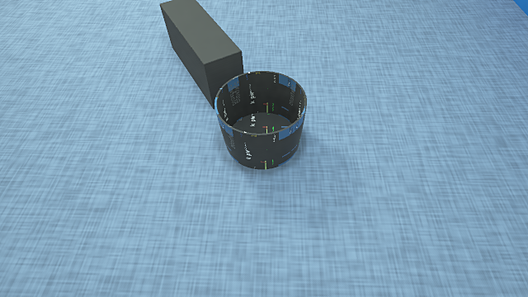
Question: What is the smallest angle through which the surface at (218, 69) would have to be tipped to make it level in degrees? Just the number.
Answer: 90

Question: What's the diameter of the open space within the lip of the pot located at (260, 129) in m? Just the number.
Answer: 0.137

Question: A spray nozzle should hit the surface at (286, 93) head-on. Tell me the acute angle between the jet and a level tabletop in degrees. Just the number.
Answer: 3

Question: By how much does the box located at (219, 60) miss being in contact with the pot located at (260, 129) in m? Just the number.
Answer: 0.042

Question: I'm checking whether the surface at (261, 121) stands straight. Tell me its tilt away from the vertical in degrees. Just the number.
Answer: 90

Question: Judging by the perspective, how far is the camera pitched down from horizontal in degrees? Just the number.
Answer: 52

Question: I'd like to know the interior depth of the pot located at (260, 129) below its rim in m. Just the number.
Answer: 0.091

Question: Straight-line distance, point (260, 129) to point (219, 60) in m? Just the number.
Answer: 0.138

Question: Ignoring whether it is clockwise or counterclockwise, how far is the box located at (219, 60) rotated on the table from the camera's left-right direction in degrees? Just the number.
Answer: 60

